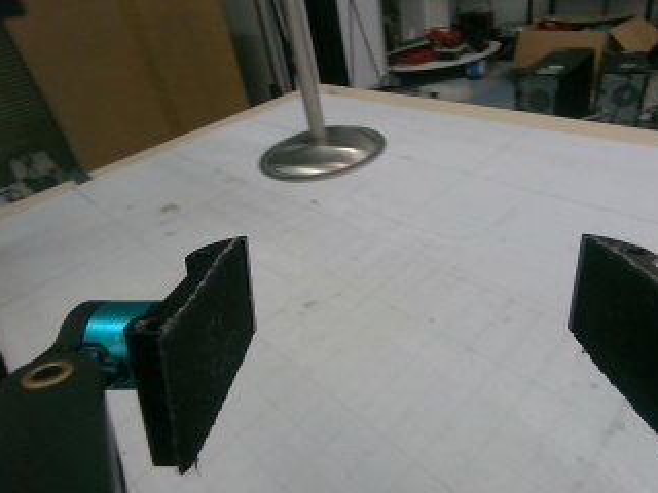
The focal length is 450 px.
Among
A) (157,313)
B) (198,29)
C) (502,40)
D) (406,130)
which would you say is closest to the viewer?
(157,313)

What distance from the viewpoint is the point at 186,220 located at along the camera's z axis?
1.450 ft

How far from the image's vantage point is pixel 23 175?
86.30 inches

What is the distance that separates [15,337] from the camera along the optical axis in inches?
13.37

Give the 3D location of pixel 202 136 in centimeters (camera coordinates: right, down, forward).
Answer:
(-17.8, -15.6, 65.0)

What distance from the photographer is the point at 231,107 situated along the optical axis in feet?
6.747

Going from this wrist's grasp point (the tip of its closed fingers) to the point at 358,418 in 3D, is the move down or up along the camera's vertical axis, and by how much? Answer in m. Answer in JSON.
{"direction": "down", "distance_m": 0.081}

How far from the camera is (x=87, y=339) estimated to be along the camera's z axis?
75 mm

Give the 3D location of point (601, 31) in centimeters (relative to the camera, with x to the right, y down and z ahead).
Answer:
(149.7, -118.4, 232.2)

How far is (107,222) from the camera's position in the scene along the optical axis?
0.471m

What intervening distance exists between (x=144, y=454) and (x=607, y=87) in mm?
1858

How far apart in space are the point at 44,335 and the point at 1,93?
8.168 feet

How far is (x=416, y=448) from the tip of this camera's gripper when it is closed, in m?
0.132

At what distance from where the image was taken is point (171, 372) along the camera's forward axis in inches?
2.67

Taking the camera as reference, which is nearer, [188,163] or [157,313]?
[157,313]

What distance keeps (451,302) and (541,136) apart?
0.277 metres

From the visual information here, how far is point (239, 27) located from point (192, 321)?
2632 millimetres

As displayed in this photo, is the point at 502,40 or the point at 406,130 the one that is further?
the point at 502,40

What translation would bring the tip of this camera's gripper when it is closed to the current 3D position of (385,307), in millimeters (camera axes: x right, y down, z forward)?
(19, 33, 177)

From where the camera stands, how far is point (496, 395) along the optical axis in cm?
22.0

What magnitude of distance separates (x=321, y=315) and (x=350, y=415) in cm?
8.0

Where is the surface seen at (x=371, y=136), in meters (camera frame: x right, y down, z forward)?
(0.050, -0.129, 0.522)

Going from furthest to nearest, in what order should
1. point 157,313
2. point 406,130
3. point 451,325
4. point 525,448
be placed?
point 406,130, point 451,325, point 525,448, point 157,313

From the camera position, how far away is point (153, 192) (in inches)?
20.35

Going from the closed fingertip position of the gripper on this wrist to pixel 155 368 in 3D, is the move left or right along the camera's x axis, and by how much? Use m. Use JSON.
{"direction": "left", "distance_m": 0.043}

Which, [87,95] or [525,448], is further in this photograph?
[87,95]

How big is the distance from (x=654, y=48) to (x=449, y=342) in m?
2.845
